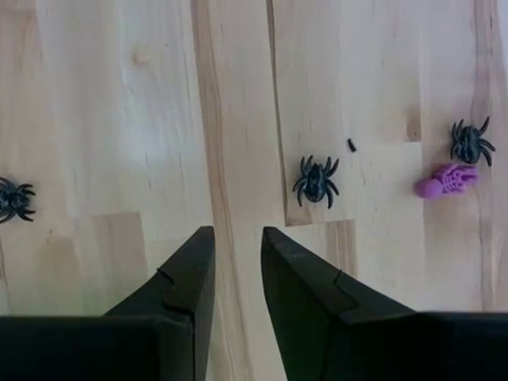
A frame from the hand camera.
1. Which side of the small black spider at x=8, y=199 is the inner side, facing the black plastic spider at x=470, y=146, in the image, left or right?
Right
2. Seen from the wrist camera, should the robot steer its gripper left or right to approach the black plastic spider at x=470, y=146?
Right
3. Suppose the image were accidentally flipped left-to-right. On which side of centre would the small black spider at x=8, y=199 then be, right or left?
Right
